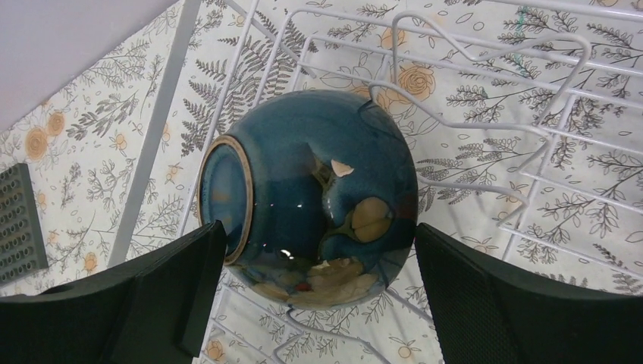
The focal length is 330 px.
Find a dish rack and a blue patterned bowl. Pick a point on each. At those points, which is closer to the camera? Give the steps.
Dish rack: at (547, 132), depth ≈ 20.2 cm
Blue patterned bowl: at (308, 182), depth ≈ 12.8 cm
Depths: 12.8 < 20.2
Closer: blue patterned bowl
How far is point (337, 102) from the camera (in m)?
0.145
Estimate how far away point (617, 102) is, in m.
0.181
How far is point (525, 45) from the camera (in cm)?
20.5
